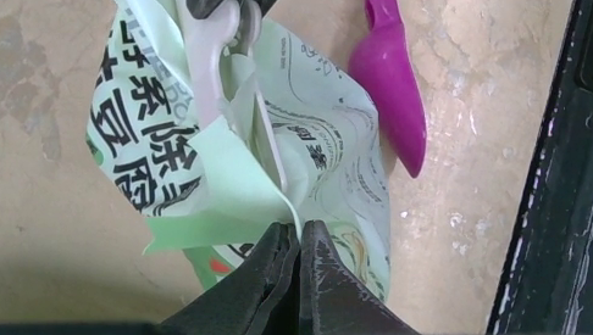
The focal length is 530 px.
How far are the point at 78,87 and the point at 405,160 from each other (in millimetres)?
252

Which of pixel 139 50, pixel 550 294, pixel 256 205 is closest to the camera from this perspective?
pixel 256 205

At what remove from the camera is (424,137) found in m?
0.373

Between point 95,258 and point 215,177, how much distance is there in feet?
0.885

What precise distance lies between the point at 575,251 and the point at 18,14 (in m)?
0.488

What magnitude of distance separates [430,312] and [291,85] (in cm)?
25.5

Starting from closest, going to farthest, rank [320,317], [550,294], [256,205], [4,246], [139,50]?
1. [320,317]
2. [256,205]
3. [139,50]
4. [4,246]
5. [550,294]

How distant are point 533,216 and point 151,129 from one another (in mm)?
346

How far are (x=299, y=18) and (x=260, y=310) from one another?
37.3cm

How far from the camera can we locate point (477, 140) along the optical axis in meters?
0.442

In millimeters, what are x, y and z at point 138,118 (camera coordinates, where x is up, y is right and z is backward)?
(21, -66, -224)

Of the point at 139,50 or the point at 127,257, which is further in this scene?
the point at 127,257

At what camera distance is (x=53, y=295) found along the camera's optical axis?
388mm

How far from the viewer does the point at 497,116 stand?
0.446 metres

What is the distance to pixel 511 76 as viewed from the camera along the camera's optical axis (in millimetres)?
451

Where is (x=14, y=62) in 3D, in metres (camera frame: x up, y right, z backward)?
(0.078, -0.209, -0.397)

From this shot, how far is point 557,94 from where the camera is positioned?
453mm

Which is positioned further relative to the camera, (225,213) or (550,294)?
(550,294)

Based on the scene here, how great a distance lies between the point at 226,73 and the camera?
0.187m

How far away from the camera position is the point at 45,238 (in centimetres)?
39.1

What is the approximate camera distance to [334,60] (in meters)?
0.430

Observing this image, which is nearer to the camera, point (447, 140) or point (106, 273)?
point (106, 273)

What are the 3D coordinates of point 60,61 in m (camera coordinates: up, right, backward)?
(0.080, -0.177, -0.402)
